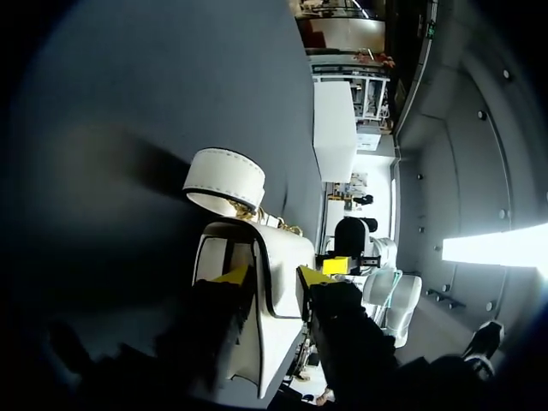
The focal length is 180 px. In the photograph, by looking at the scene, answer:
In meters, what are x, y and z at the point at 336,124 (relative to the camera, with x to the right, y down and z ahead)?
(0.219, -0.275, 0.557)

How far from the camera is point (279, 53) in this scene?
245 mm

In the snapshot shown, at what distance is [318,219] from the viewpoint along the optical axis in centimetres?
87.9

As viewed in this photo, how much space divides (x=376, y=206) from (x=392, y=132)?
2.235m

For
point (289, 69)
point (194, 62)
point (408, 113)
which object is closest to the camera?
point (194, 62)

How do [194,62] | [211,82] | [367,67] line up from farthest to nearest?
[367,67]
[211,82]
[194,62]

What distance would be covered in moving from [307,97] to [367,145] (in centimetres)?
465.7

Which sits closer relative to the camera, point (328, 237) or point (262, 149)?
point (262, 149)

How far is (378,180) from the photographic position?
481.6 cm

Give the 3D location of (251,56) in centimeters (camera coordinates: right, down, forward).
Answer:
(-2.6, -17.3, 16.0)

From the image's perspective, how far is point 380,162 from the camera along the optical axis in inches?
183.16

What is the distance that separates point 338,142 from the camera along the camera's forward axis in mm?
544

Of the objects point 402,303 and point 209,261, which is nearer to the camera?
point 209,261

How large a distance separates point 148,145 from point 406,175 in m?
5.543

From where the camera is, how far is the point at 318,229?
911mm

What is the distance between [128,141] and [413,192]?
17.635ft

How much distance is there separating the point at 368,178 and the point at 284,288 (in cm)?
563.8

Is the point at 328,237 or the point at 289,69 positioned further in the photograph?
the point at 328,237

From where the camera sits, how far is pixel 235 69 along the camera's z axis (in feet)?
0.448

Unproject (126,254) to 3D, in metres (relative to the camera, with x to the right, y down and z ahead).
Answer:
(-0.072, 0.025, 0.064)

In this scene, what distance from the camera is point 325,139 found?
55.9 cm

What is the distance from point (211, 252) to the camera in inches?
4.43

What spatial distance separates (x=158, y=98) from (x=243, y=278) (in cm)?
11.1
